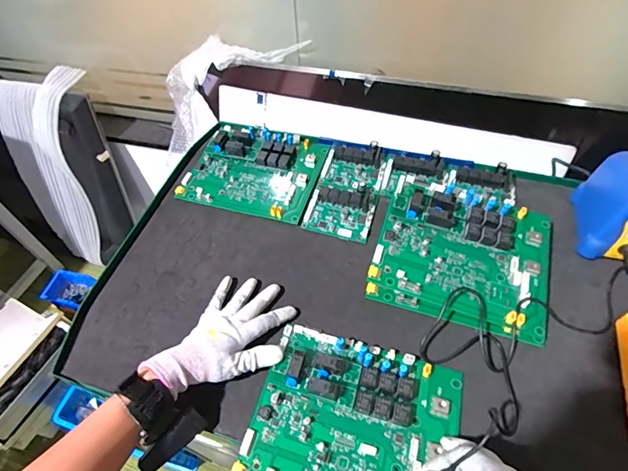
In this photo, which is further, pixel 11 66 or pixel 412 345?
pixel 11 66

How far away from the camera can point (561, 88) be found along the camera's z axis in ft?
2.912

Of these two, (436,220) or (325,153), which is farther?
(325,153)

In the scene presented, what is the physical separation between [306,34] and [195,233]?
1.977 feet

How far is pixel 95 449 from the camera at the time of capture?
1.035 ft

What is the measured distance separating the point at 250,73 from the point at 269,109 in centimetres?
10.0

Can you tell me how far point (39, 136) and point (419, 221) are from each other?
1231 millimetres

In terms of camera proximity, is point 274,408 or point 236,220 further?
point 236,220

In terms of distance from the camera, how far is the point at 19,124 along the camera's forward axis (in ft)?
3.810

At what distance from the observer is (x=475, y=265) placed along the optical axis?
19.43 inches

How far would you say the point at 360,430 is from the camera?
1.330ft

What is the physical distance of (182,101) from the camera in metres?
1.045

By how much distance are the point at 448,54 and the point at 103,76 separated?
1.165 m

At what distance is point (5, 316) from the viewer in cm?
103.2

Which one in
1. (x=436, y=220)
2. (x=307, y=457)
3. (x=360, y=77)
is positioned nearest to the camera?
(x=307, y=457)

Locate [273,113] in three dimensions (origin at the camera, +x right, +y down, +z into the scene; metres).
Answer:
(-0.104, -0.310, 1.001)

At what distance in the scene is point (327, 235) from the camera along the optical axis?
0.556m

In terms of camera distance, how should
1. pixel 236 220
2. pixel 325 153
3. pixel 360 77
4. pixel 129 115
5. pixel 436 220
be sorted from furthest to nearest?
1. pixel 129 115
2. pixel 360 77
3. pixel 325 153
4. pixel 236 220
5. pixel 436 220

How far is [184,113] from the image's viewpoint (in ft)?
3.498

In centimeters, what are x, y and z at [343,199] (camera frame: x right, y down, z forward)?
(4.3, -5.3, 58.2)

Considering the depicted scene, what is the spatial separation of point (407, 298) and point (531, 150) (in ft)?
1.975

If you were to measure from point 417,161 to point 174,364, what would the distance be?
0.450 m

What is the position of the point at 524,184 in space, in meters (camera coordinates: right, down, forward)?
(0.310, -0.075, 0.602)
